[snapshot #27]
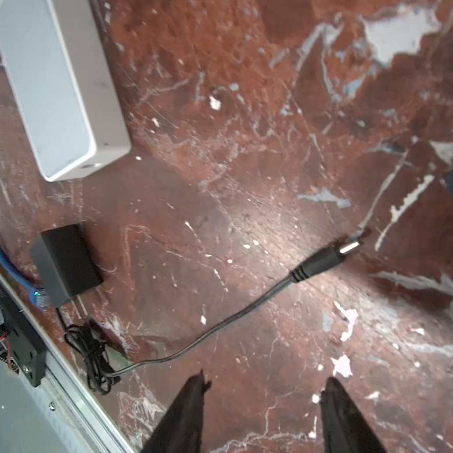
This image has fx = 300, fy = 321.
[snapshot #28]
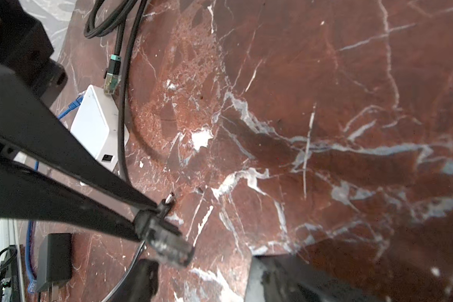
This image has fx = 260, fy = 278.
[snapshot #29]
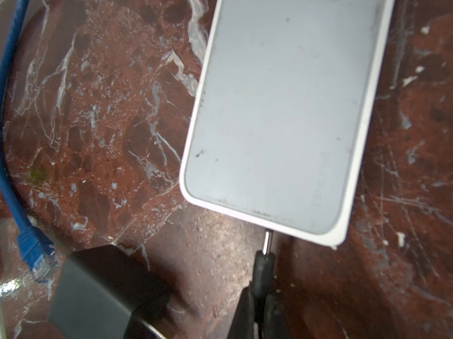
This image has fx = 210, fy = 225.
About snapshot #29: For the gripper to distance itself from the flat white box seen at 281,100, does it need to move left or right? left
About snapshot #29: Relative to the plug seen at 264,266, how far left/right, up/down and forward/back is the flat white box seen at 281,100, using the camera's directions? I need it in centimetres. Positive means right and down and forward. (0.7, -6.1, -0.5)
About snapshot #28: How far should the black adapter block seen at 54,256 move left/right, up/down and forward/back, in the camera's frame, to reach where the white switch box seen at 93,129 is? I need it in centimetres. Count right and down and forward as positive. (4.8, -13.1, -1.1)
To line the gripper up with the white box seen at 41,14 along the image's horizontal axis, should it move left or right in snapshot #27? left
